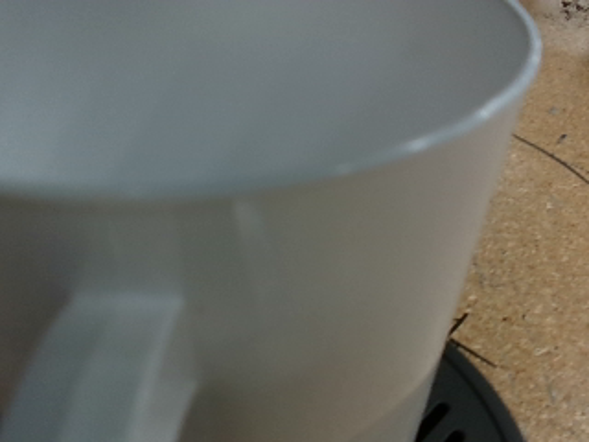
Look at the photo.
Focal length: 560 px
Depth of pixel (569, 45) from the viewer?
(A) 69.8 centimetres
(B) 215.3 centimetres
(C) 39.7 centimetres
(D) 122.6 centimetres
(C) 39.7 centimetres
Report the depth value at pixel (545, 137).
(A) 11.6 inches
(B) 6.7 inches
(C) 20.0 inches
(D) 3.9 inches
(A) 11.6 inches
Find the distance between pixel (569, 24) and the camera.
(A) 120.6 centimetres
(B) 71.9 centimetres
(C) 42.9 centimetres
(C) 42.9 centimetres
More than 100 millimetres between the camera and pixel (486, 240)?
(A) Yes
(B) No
(A) Yes
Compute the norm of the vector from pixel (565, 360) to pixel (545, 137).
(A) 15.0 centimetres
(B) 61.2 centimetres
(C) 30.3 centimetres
(A) 15.0 centimetres
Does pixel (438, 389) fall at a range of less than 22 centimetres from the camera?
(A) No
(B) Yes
(B) Yes
